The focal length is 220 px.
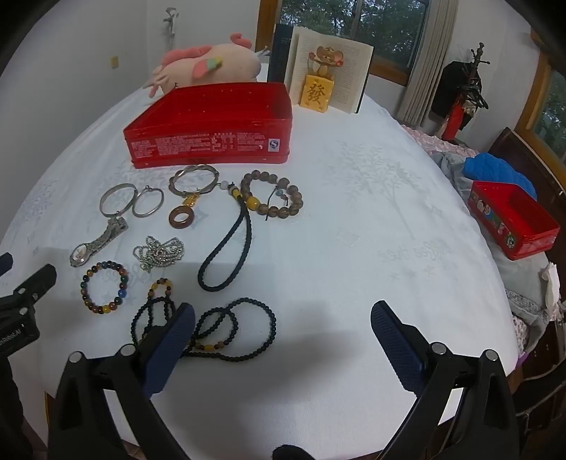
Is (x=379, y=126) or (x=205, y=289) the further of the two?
(x=379, y=126)

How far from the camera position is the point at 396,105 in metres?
1.74

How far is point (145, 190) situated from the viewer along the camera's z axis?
0.25m

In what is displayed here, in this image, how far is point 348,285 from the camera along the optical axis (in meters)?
0.19

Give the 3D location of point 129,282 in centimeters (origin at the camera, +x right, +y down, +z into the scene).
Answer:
(-14.8, 4.9, 16.8)

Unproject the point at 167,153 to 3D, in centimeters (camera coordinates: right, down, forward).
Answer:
(-16.4, -11.1, 26.8)

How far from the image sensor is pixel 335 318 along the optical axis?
0.17 m

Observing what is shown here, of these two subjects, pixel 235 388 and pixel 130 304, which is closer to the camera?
pixel 235 388

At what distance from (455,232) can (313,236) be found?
23.4 centimetres

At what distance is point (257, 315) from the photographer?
16.5 centimetres

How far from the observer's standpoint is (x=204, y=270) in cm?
18.6

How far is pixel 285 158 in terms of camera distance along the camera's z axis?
298mm

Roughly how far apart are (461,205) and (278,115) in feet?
1.33

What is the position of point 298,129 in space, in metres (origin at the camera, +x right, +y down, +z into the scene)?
(0.029, -0.191, 0.385)

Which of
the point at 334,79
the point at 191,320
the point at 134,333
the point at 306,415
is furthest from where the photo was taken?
the point at 334,79

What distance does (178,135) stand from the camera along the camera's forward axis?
24.9 centimetres

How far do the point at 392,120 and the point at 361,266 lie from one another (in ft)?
1.80

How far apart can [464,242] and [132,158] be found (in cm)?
52.1

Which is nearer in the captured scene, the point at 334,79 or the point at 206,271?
the point at 206,271

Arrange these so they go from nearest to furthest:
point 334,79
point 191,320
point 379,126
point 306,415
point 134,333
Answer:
point 191,320 → point 306,415 → point 134,333 → point 334,79 → point 379,126

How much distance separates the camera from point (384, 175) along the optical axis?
1.030 feet

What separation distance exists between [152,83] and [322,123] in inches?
17.83

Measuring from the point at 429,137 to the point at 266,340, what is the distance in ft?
6.68
